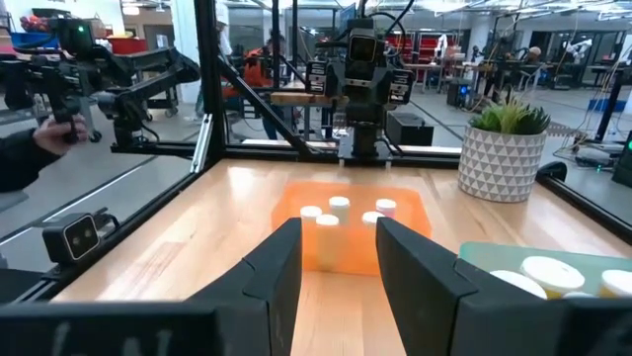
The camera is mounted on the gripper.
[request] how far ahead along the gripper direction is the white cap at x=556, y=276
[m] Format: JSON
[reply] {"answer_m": 0.136}
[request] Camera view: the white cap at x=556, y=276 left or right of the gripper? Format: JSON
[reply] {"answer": "right"}
